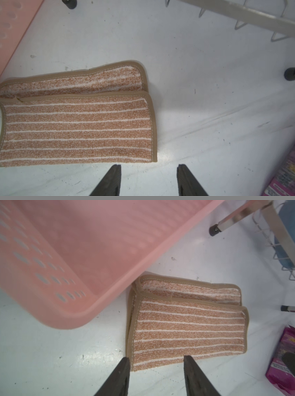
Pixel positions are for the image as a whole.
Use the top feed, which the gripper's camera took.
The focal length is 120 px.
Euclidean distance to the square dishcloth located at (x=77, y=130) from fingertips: 5.7 inches
